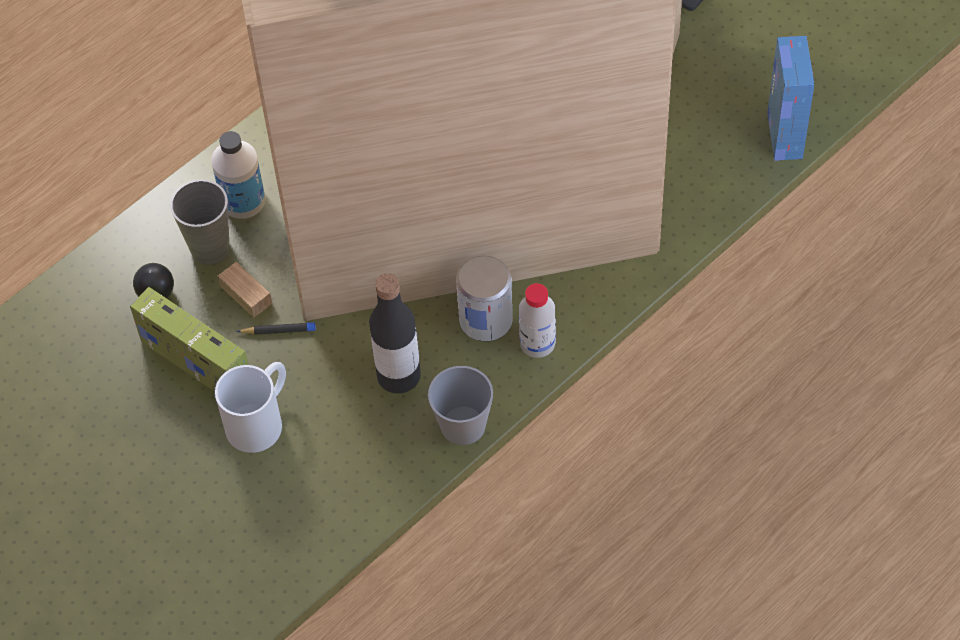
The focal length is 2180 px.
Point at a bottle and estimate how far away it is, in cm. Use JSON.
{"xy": [238, 175], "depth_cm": 303.2}
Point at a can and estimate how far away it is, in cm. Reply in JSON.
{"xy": [484, 298], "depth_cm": 290.4}
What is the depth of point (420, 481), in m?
2.886
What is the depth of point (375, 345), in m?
2.872
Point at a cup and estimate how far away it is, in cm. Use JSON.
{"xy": [203, 219], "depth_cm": 307.9}
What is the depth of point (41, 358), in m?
3.006
